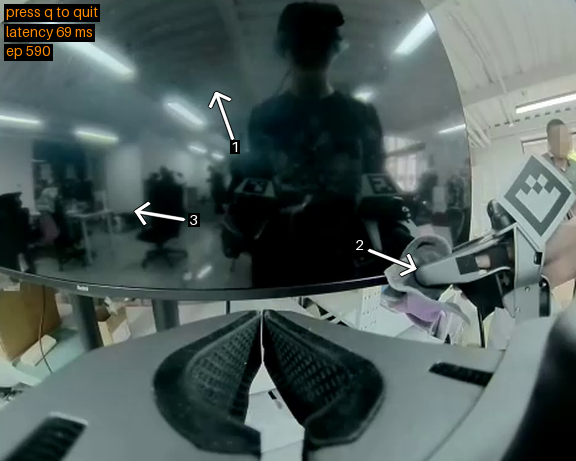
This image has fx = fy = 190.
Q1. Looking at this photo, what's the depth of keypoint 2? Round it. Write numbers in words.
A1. Twenty-one centimetres.

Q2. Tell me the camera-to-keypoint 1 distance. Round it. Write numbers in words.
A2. Seventeen centimetres.

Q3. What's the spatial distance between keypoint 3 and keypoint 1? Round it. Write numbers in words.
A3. Seventeen centimetres.

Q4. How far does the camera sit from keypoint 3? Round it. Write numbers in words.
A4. Seventeen centimetres.

